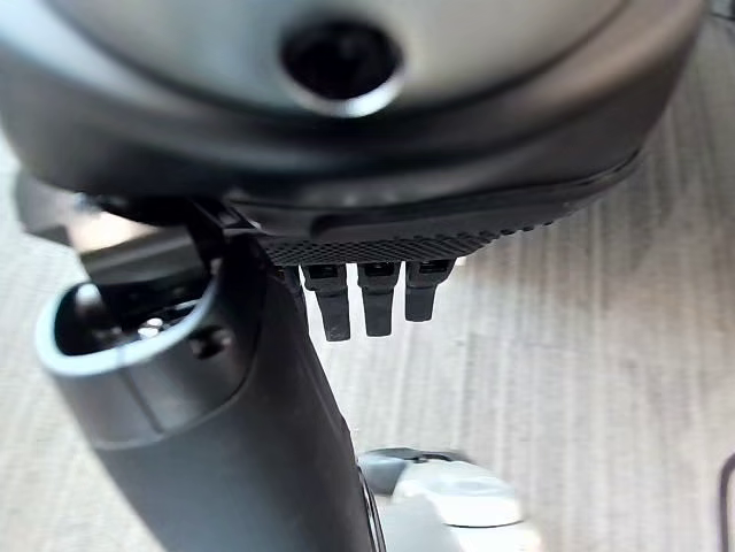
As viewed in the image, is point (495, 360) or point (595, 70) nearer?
point (595, 70)

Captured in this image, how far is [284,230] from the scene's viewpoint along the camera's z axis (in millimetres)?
65

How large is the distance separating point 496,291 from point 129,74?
67.4 cm

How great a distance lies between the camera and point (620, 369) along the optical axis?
591 millimetres

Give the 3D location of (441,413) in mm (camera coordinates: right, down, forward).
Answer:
(133, 223, 616)

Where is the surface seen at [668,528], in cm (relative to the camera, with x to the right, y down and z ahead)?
(46.3, 36.8, 52.2)

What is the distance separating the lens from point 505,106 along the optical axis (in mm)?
54

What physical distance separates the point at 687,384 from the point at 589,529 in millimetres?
285

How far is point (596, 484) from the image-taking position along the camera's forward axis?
55.2 centimetres

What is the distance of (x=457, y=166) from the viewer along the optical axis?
5.7 cm

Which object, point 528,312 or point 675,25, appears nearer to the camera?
point 675,25

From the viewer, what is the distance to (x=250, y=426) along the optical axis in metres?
0.063

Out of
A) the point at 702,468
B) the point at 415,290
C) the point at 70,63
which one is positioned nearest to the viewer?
the point at 70,63

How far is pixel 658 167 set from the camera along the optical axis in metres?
0.685

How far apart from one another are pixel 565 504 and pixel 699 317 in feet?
1.288

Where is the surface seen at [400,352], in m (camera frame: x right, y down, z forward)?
(0.063, 0.123, 0.656)

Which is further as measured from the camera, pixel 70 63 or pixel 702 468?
pixel 702 468

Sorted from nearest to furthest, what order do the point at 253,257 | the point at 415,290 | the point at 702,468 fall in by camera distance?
the point at 253,257, the point at 415,290, the point at 702,468

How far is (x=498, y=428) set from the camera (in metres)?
0.595

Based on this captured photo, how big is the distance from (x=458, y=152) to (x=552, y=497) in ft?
2.222

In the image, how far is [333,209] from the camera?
0.062m

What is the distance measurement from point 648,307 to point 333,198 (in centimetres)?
74.9

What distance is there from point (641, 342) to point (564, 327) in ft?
0.405
